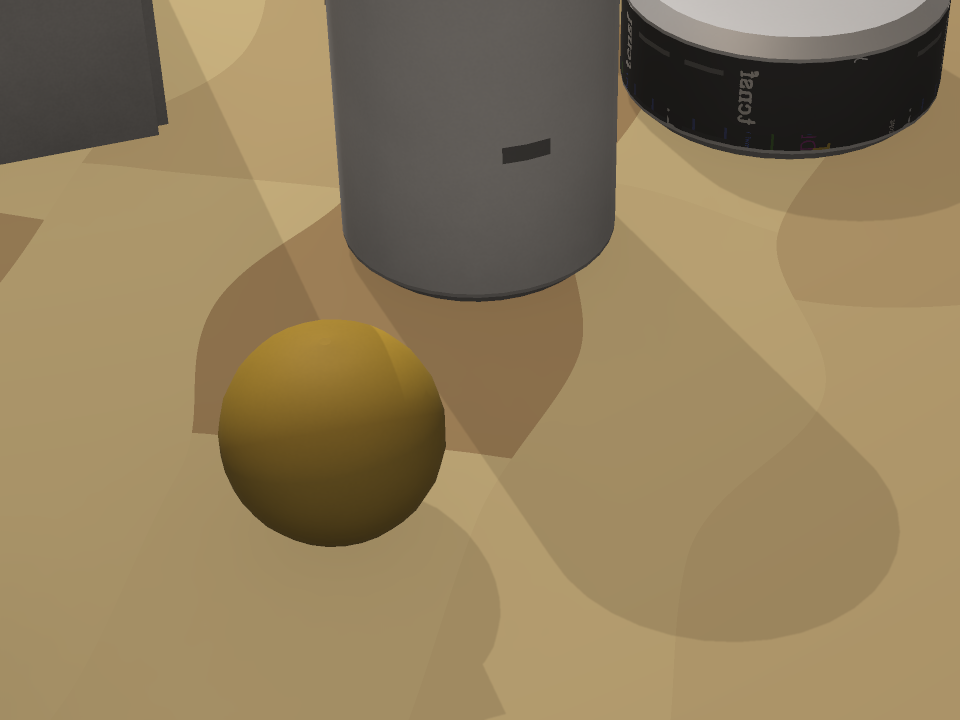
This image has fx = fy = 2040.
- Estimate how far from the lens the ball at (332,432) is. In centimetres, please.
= 38.0
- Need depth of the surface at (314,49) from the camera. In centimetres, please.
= 57.2
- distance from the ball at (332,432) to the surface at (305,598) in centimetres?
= 3.8
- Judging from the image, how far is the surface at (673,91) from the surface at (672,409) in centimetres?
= 11.1
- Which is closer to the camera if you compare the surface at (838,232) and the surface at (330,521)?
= surface at (330,521)
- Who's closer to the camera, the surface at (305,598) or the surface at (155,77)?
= surface at (305,598)
